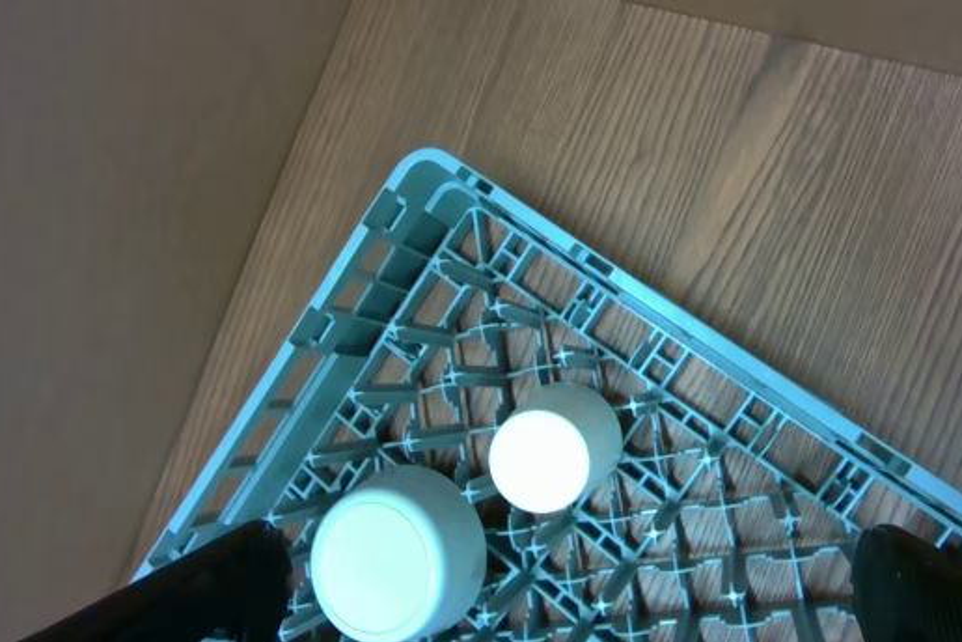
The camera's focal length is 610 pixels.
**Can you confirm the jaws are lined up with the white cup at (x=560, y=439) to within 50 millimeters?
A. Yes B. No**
B. No

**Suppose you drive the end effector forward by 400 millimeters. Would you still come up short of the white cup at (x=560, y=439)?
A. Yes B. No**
B. No

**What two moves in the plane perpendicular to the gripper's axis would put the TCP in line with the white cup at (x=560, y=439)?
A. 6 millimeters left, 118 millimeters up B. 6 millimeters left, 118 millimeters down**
B. 6 millimeters left, 118 millimeters down

